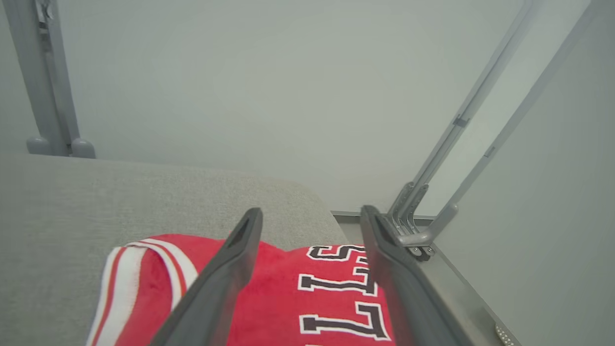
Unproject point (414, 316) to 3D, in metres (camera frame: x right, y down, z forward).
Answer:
(0.028, 0.037, 0.059)

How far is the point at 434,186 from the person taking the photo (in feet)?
2.807

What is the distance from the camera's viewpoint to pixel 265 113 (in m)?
0.595

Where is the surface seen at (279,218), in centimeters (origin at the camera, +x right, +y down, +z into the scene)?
(-3.7, 5.9, 31.1)

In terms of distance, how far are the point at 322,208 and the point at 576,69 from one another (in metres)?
0.629

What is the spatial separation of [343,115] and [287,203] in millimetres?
382

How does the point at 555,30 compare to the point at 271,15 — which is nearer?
the point at 271,15

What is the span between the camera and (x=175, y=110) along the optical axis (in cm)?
53.7

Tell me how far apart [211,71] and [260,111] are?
128mm

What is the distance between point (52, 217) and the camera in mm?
221

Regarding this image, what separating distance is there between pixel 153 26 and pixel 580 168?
0.863m

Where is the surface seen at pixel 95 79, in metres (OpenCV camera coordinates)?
(-0.407, -0.180, 0.472)

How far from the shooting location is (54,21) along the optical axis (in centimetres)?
41.5

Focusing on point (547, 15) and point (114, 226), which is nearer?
point (114, 226)

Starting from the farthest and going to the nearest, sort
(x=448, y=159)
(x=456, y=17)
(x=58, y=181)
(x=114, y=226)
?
(x=448, y=159)
(x=456, y=17)
(x=58, y=181)
(x=114, y=226)

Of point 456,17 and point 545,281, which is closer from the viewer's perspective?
point 545,281

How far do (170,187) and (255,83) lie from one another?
0.333 meters

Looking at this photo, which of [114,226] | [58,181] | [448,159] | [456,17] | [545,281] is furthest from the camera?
[448,159]

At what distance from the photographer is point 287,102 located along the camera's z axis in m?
0.597

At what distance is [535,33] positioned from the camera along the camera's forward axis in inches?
25.08

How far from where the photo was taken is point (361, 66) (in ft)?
1.980

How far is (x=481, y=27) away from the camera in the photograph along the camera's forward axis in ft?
2.084

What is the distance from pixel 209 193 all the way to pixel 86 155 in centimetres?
42.1
